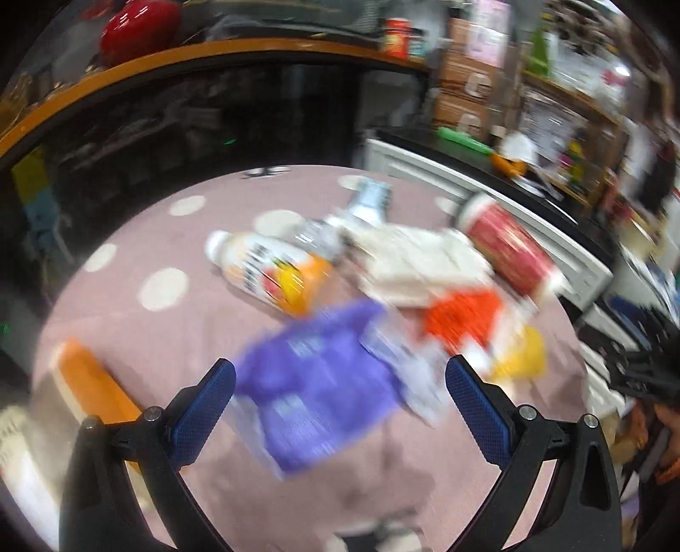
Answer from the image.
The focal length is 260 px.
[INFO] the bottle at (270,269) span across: 0.06 meters
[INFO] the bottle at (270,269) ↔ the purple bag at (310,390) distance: 0.11 meters
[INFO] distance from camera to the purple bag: 0.19 meters
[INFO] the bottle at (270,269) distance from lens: 0.22 meters
